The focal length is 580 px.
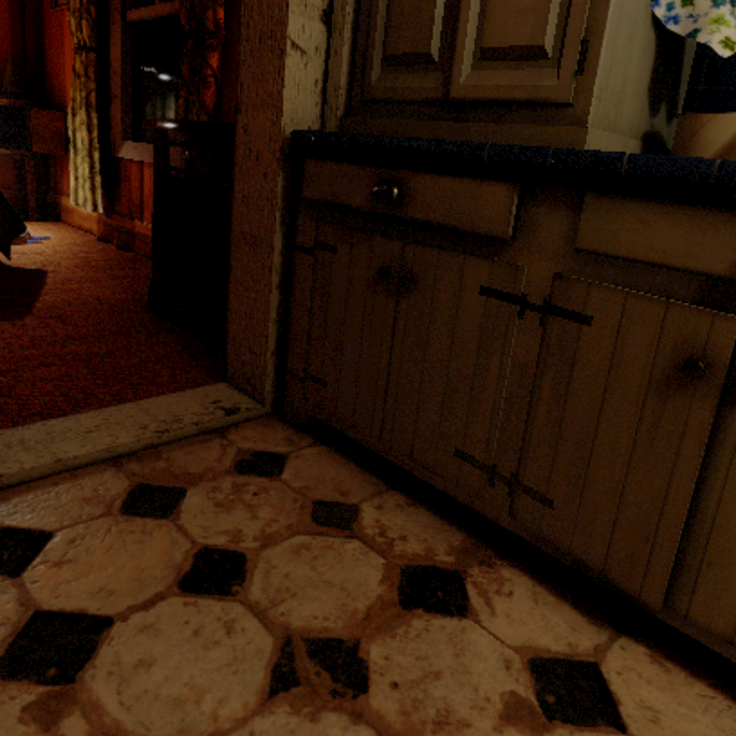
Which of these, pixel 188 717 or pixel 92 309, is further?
pixel 92 309

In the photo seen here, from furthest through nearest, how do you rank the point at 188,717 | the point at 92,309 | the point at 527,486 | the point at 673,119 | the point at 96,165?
1. the point at 96,165
2. the point at 92,309
3. the point at 673,119
4. the point at 527,486
5. the point at 188,717

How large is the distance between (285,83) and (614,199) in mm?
909

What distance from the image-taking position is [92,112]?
3.58 meters

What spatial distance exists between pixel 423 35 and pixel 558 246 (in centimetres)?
66

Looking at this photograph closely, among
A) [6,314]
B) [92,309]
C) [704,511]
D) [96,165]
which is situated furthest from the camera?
[96,165]

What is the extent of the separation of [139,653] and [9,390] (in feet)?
3.66

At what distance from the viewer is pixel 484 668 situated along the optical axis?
0.97 metres

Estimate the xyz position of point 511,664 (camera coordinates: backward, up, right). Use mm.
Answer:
(-979, -473, 233)

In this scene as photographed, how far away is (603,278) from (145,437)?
1.14 m

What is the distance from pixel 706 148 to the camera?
110 cm

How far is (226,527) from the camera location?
1.23 m

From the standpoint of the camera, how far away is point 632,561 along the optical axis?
0.99m

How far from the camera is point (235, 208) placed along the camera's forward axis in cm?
165

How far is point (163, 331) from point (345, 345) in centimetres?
120

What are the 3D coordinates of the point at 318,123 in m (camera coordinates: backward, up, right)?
(-1.51, 0.67, -0.13)

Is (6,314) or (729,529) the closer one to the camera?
(729,529)

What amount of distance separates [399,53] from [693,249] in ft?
2.86

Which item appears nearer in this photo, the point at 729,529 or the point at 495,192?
the point at 729,529

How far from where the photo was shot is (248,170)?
1.58m

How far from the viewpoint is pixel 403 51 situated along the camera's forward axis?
1.32 metres

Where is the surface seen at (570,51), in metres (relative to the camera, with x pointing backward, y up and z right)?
(-1.05, 0.61, 0.39)

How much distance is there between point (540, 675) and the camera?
3.17 ft
